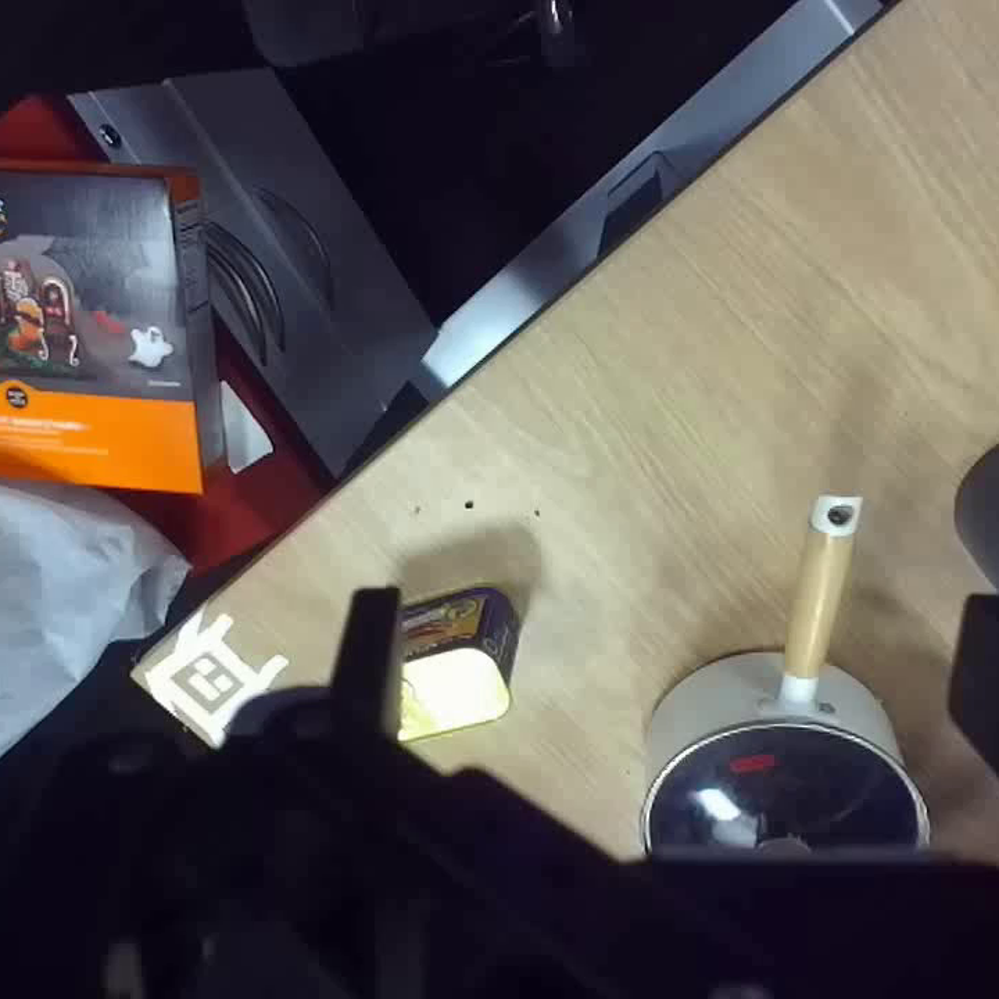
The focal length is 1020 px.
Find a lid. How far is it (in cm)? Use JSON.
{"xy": [783, 786], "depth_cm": 59.8}
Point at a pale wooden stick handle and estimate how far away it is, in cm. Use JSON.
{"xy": [826, 552], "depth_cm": 53.4}
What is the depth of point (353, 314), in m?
1.17
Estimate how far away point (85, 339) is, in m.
0.82
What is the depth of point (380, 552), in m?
0.69
